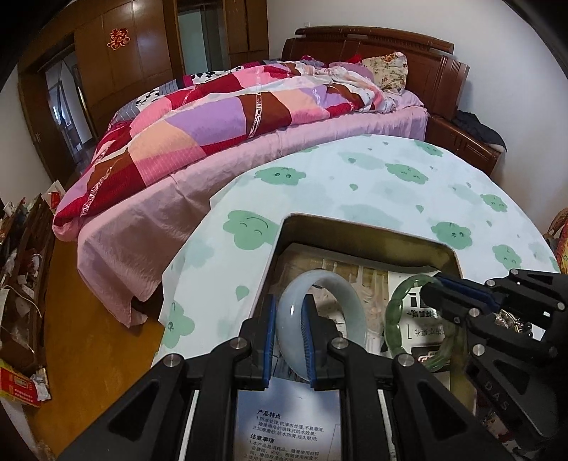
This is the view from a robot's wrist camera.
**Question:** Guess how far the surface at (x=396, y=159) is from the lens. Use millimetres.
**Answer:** 303 millimetres

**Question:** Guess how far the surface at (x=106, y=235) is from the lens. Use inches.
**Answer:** 19.2 inches

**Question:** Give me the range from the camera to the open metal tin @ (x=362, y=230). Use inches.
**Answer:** 6.5 inches

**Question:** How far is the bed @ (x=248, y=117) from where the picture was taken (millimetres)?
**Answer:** 640 millimetres

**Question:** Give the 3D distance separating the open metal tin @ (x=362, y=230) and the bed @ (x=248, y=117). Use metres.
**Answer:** 0.660 metres

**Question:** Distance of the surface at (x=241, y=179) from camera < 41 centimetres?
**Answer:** yes

